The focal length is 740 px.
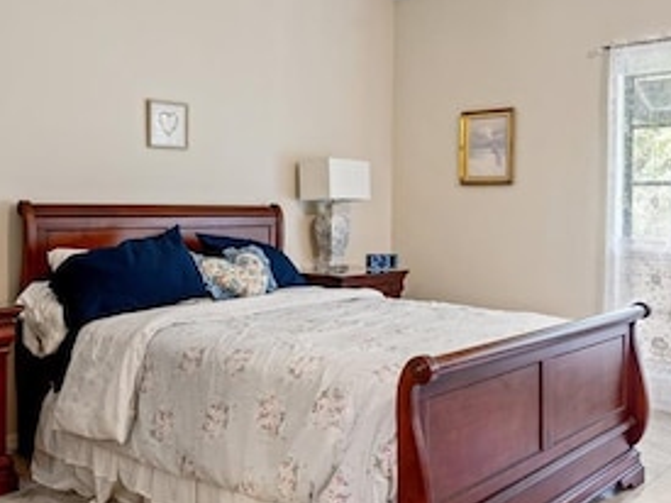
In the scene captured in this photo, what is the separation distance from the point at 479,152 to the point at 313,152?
112cm

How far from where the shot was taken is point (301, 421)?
7.32 feet

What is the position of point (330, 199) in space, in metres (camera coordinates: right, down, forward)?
(-0.03, -0.34, 4.65)

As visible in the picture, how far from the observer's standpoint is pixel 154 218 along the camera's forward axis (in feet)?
13.0

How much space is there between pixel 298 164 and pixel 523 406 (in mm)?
2671

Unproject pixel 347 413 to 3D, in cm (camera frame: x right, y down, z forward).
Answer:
(3, 45, 212)

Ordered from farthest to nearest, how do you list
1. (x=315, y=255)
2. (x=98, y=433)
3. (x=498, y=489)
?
(x=315, y=255) → (x=98, y=433) → (x=498, y=489)

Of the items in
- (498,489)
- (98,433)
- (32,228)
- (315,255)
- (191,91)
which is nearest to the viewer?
(498,489)

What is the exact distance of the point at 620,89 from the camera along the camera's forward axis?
4.32m

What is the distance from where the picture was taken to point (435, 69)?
525 centimetres

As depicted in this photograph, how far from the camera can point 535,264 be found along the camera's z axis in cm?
478

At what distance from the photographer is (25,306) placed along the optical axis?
10.7ft

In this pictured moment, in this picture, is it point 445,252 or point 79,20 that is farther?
point 445,252

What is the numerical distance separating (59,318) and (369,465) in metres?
1.71

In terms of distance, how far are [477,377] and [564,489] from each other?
0.78m

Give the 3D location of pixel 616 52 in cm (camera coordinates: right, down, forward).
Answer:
(165, -118, 432)

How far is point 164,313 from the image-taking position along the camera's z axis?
9.89ft

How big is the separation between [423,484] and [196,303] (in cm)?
160

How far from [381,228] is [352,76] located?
1136 millimetres

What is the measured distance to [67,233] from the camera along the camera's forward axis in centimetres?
363

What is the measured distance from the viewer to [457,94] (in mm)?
5118

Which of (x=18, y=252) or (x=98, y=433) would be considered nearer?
(x=98, y=433)

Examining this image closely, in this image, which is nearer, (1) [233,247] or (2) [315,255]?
(1) [233,247]
